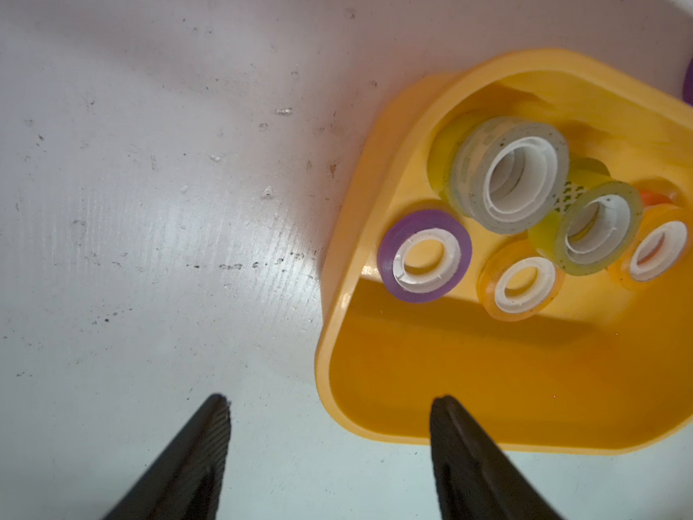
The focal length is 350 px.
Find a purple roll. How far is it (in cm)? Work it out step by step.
Location: (431, 224)
Edges: (386, 288), (461, 224)
Span in pixels = √((461 − 386)² + (288 − 224)²) = 99 px
Real span ≈ 5.3 cm
Depth = focal length × real span ÷ span in pixels = 350 × 5.3 ÷ 99 = 18.7 cm
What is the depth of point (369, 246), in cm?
11.7
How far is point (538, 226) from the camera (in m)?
0.174
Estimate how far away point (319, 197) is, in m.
0.179
